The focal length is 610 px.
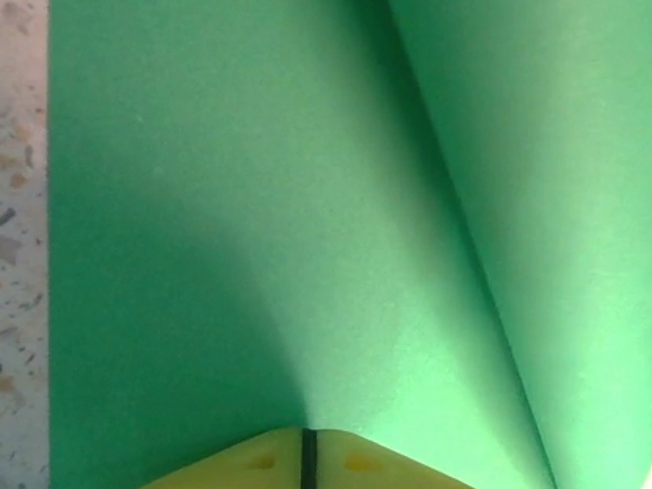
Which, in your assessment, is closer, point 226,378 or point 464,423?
point 226,378

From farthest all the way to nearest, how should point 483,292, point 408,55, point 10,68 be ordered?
point 483,292 → point 408,55 → point 10,68

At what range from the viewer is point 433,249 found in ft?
0.313

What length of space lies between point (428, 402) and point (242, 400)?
36 millimetres

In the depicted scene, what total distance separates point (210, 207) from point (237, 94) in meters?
0.014

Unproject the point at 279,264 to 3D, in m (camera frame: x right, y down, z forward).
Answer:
(-0.006, 0.003, 0.082)

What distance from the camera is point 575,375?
0.113 metres

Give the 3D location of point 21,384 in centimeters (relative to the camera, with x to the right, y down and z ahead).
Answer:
(-3.5, 1.6, 6.9)

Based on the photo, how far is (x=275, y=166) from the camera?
0.253ft

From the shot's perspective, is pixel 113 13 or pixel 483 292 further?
pixel 483 292

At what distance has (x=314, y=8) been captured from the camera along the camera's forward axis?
0.240 ft

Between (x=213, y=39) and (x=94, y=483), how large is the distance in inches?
2.28

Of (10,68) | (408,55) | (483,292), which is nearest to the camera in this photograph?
(10,68)

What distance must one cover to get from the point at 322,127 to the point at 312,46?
1.0cm

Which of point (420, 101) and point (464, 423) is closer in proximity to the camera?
point (420, 101)

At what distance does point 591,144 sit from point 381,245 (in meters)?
0.034

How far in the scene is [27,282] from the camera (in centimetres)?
6.6

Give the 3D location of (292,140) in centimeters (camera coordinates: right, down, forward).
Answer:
(-0.4, -1.3, 7.7)

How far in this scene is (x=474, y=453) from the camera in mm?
116

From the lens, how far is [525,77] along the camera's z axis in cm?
8.9

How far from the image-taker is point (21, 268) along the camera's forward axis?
0.065 m

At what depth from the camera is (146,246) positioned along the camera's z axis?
7.1 centimetres

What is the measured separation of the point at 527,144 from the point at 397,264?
0.086 feet
